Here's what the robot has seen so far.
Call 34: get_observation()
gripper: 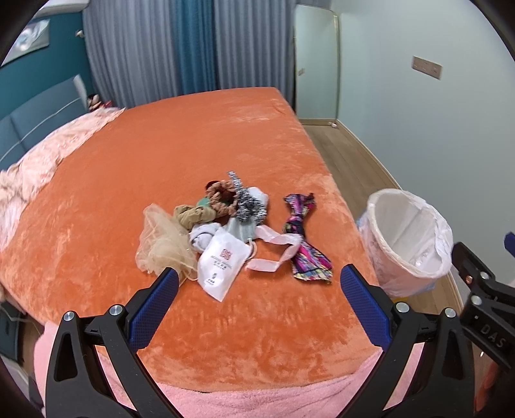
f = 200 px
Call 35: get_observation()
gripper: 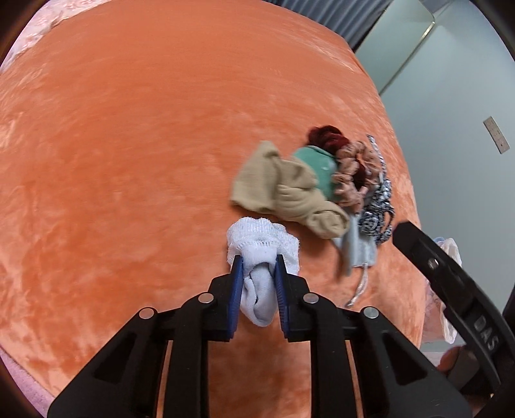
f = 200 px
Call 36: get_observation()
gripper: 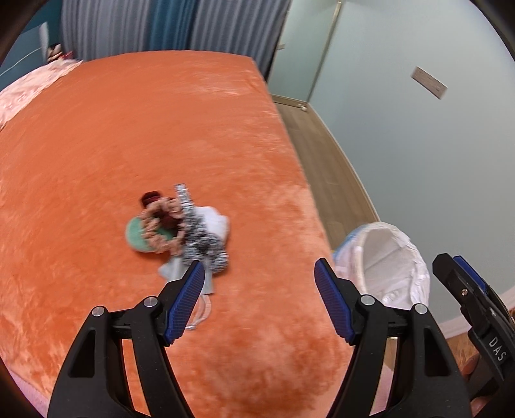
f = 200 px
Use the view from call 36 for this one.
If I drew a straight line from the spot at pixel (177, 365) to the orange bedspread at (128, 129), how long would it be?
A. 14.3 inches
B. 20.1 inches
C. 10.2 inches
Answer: B
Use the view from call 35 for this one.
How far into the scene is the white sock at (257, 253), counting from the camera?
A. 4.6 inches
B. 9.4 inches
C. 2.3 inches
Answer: A
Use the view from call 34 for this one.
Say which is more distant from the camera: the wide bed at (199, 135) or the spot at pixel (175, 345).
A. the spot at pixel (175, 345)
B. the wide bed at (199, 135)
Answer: B
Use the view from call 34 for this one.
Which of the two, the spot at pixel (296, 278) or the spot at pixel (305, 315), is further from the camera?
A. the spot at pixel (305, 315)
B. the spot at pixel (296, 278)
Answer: B
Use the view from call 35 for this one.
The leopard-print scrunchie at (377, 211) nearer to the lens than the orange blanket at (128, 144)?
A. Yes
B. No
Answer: B
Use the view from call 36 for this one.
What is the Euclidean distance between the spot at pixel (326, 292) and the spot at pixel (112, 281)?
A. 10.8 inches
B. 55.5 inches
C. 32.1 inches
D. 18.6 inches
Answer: A
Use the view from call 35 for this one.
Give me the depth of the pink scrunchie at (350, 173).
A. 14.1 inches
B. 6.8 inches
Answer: B
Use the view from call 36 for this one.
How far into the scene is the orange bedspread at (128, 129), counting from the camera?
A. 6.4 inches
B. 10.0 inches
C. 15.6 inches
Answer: C
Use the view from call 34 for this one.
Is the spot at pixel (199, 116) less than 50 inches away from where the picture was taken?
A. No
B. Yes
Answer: B
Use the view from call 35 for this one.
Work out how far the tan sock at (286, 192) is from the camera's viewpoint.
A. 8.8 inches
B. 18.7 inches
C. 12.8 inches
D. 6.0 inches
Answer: D
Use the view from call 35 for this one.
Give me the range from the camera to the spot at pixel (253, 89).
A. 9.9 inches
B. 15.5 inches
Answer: A
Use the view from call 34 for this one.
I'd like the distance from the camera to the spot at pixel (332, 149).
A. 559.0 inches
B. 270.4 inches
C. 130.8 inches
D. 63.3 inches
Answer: D
